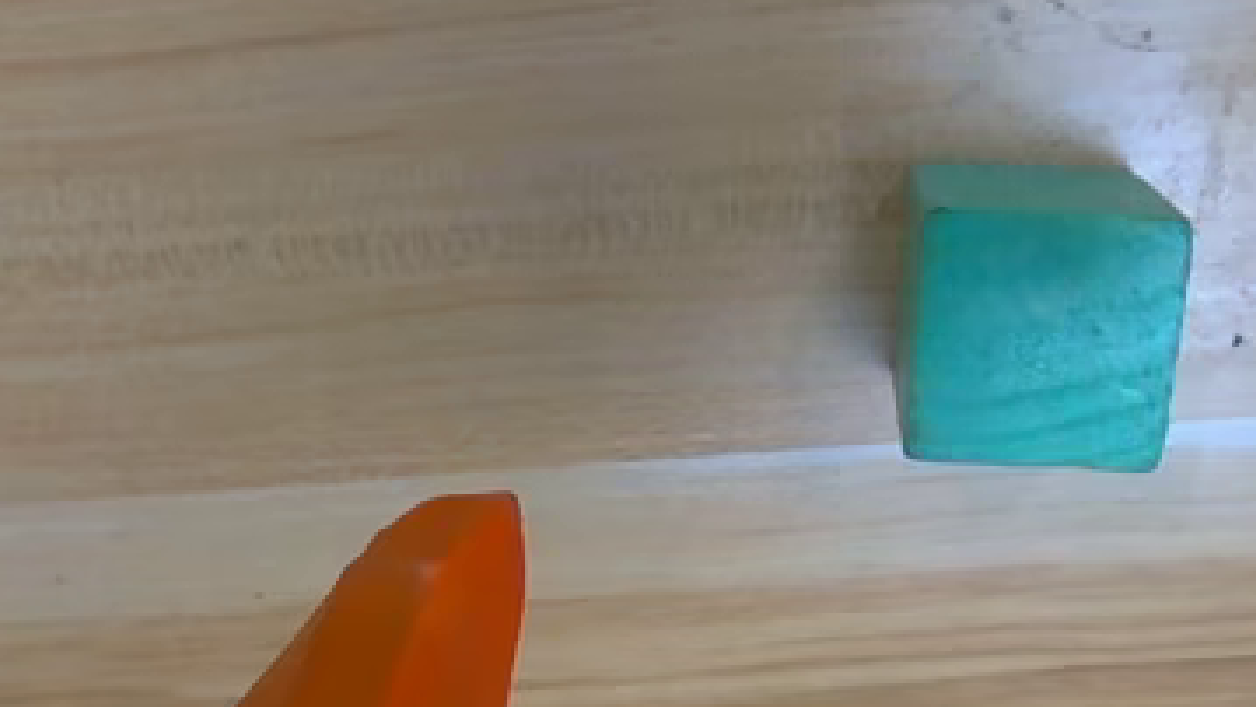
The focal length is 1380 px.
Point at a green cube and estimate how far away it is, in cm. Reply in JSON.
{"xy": [1040, 316], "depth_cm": 20.7}
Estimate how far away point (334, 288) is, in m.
0.248
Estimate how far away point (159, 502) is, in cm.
26.3
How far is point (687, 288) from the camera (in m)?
0.248
